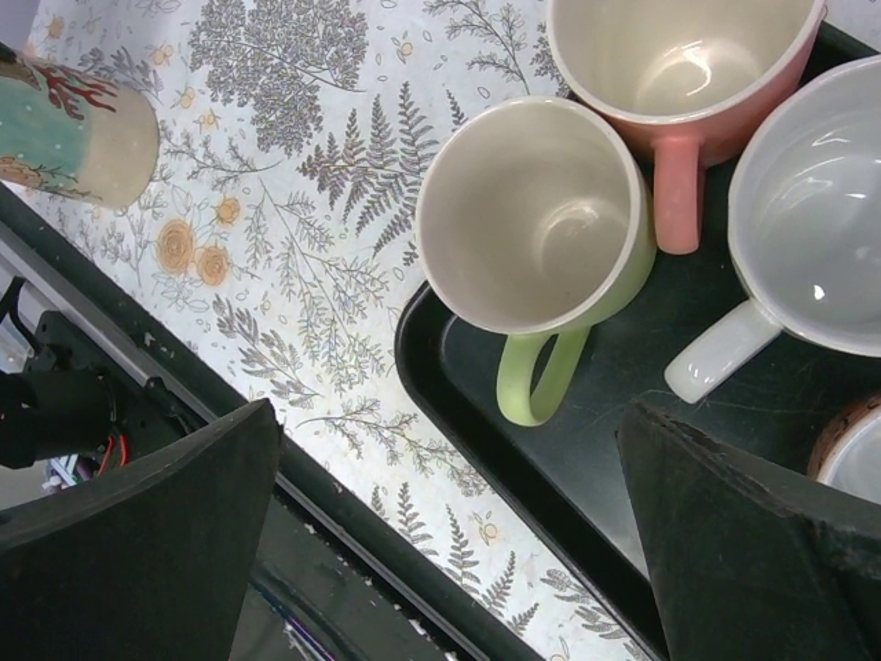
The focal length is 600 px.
Which way in the image would the teal patterned cup need to slide to cover the white mug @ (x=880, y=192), right or left? Format: JSON
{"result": "right"}

A crop window is centered on the white mug. To re-center it on the teal patterned cup, which way should it slide, right or left? Format: JSON
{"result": "left"}

If a cord tied at the lens exactly reached the teal patterned cup, would it be too short for the white mug? Format: JSON
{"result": "no"}

